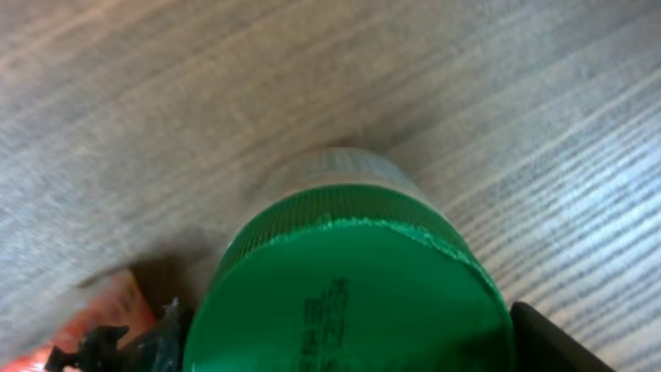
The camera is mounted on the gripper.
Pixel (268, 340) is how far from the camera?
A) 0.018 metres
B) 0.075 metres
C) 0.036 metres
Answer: B) 0.075 metres
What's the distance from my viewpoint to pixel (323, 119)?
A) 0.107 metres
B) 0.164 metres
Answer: B) 0.164 metres
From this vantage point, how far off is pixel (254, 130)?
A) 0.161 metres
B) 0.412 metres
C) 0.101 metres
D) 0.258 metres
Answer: A) 0.161 metres
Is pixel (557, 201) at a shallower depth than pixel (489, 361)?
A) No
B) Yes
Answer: A) No
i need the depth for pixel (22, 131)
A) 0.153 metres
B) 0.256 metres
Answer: A) 0.153 metres
